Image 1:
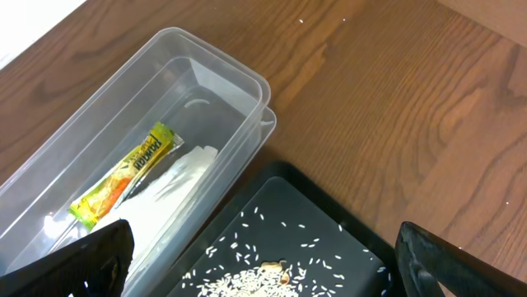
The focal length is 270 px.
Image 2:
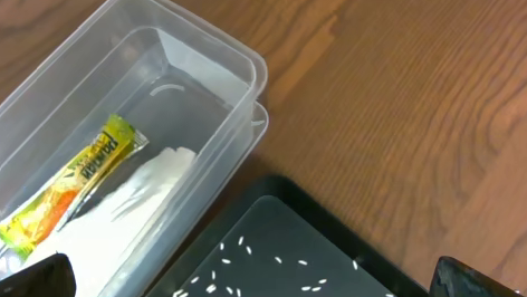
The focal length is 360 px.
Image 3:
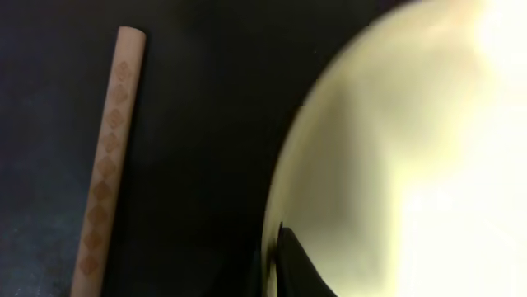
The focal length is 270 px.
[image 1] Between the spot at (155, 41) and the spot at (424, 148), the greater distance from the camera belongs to the spot at (424, 148).
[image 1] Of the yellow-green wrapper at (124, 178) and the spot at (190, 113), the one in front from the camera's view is the yellow-green wrapper at (124, 178).
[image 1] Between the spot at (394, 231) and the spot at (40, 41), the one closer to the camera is the spot at (394, 231).
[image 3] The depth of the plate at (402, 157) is 11.1 centimeters.
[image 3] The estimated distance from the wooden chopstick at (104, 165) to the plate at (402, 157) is 11.0 centimeters.
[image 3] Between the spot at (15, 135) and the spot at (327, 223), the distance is 10.4 centimeters.
